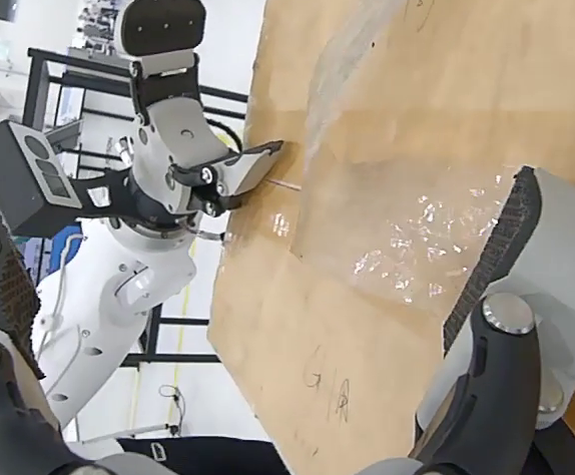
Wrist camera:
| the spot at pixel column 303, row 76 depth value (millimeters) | 270 |
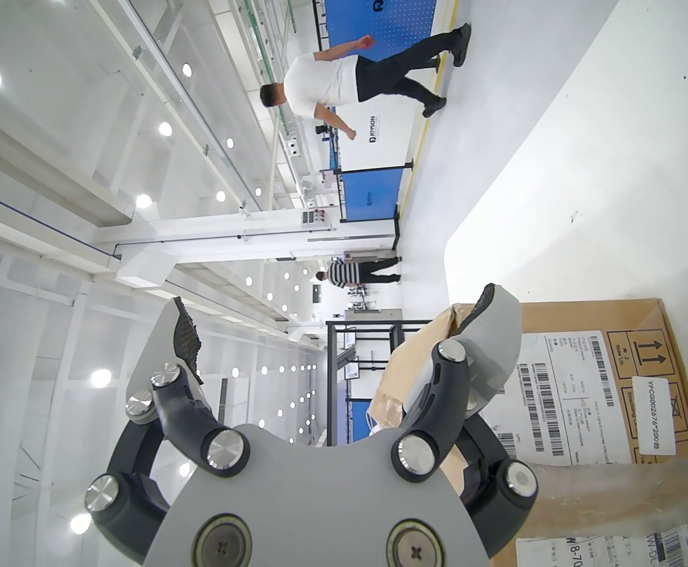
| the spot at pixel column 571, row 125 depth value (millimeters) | 242 |
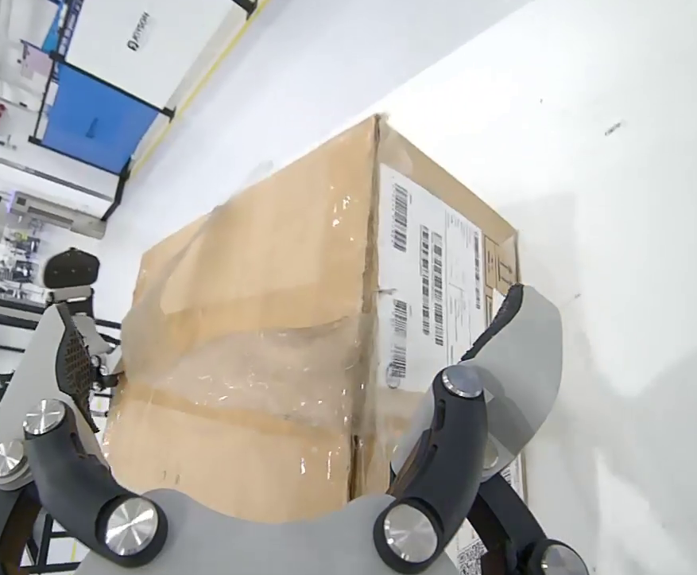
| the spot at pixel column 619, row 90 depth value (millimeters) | 273 |
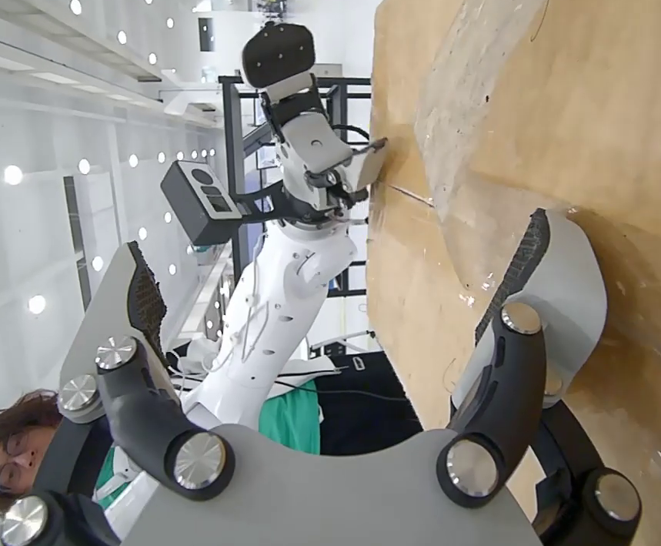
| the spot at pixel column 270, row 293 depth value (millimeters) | 409 |
